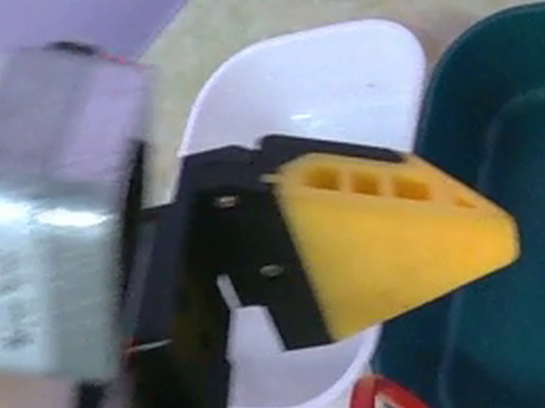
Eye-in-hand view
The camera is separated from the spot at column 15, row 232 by 4.6 in.
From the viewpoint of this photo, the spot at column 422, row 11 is 23.0 in away.
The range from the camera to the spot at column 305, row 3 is 25.6 in.
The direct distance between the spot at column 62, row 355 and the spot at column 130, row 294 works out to 2.2 in.
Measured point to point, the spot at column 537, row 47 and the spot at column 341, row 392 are 8.8 in apart.
